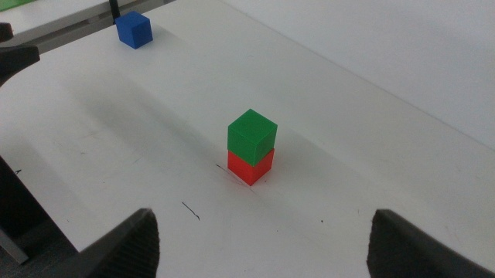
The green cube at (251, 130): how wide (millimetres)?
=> approximately 67 mm
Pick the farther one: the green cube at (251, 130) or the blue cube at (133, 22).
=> the blue cube
